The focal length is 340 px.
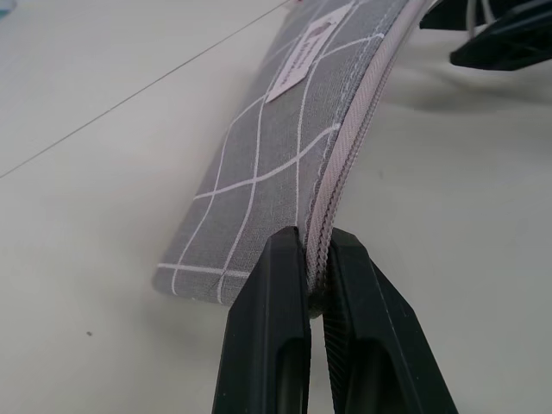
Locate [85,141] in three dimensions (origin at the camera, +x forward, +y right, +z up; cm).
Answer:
(25.4, -14.4, 5.0)

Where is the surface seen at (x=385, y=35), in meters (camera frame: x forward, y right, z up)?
(0.101, 0.033, 0.052)

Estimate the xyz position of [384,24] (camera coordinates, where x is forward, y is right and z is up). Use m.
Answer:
(0.108, 0.035, 0.059)

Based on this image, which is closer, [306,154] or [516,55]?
[306,154]

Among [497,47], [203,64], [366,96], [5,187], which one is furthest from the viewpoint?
[203,64]

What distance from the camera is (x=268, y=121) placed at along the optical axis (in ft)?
0.503

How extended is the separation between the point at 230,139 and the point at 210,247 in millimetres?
72

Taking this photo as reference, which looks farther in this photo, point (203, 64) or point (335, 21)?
point (203, 64)

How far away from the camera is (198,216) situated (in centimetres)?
16.5

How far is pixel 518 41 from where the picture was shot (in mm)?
172

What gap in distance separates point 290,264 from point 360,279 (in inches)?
0.58

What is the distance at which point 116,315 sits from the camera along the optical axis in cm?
16.5

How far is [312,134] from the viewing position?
0.110 metres

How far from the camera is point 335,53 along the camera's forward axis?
0.128 m

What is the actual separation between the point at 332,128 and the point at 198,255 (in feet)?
0.263

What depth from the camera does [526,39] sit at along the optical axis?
0.169 metres

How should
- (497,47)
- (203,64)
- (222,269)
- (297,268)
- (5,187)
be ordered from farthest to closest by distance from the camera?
(203,64) → (5,187) → (497,47) → (222,269) → (297,268)

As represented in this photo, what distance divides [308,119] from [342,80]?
0.060ft

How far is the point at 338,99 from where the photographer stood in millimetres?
103

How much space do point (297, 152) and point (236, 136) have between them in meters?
0.071

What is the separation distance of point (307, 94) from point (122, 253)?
0.131 meters

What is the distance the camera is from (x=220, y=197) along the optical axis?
15.7cm

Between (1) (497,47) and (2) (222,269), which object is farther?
(1) (497,47)
